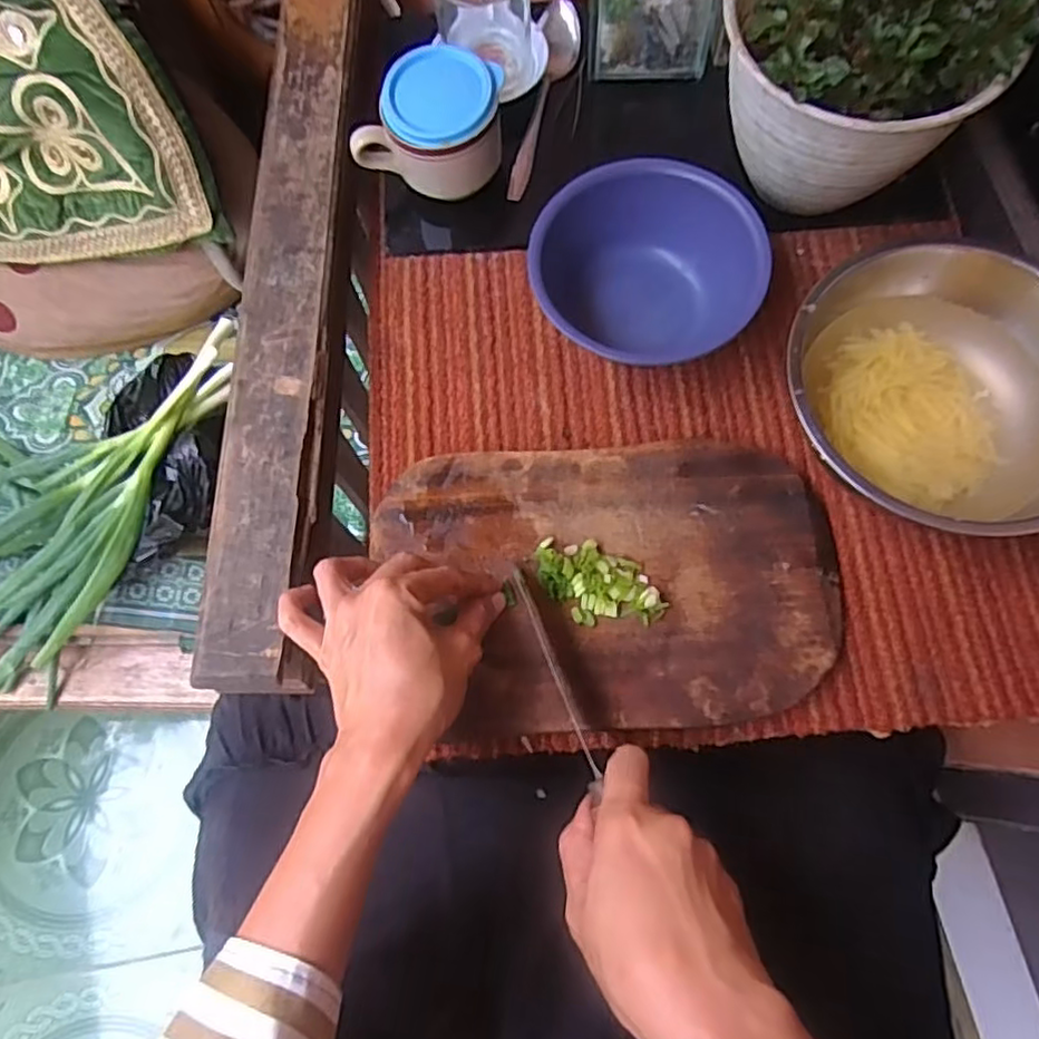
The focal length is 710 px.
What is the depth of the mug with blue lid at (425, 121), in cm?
52.1
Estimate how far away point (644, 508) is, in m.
0.434
